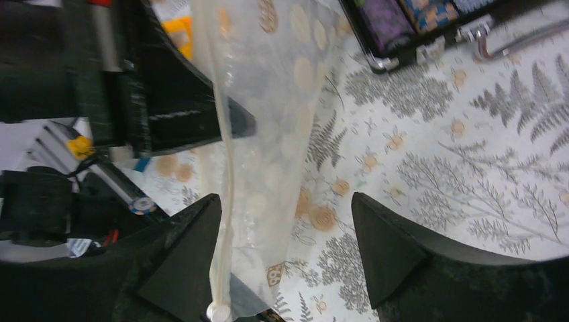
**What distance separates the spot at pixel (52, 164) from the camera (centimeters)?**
54.5 centimeters

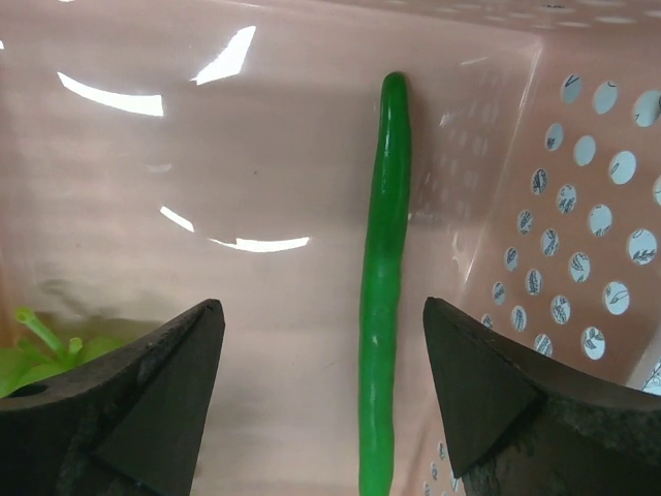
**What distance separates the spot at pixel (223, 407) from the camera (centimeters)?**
21.7 centimeters

